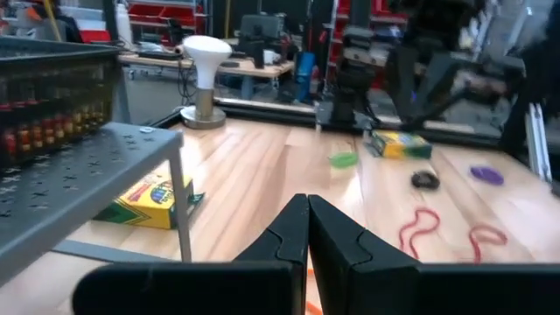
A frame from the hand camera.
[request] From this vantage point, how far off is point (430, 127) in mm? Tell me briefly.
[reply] Looking through the camera, point (430, 127) is about 674 mm away.
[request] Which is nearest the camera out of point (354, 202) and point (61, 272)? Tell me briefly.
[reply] Checking point (354, 202) against point (61, 272), the one with less depth is point (61, 272).
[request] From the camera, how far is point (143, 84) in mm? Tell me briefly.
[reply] In camera coordinates, point (143, 84) has a depth of 3991 mm.
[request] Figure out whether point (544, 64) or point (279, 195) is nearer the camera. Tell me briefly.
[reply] Looking at point (279, 195) and point (544, 64), what sits nearer the lens is point (279, 195).
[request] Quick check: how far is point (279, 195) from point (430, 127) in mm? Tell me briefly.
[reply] A straight line from point (279, 195) to point (430, 127) would be 473 mm long.
